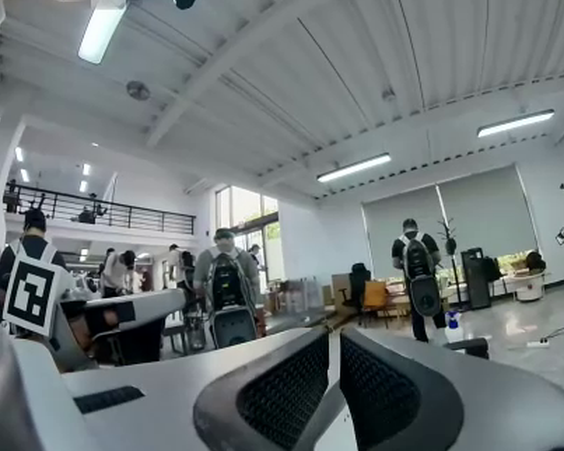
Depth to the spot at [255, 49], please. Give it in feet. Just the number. 4.9
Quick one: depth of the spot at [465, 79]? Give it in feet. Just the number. 4.8
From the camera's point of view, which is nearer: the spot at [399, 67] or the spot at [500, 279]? spot at [399, 67]
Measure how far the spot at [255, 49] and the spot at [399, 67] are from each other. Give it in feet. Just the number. 4.4
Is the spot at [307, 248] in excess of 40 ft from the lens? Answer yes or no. no
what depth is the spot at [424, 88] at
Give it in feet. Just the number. 5.7
